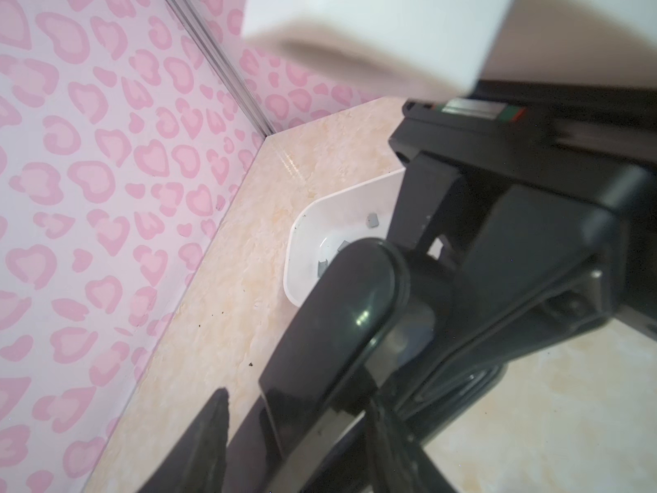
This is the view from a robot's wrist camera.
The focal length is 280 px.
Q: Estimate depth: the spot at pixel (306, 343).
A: 8.2 centimeters
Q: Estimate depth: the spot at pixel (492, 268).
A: 7.7 centimeters
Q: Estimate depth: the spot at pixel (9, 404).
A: 34.9 centimeters
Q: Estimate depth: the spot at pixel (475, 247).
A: 8.0 centimeters
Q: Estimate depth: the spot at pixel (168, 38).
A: 56.1 centimeters
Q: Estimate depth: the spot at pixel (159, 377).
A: 45.6 centimeters
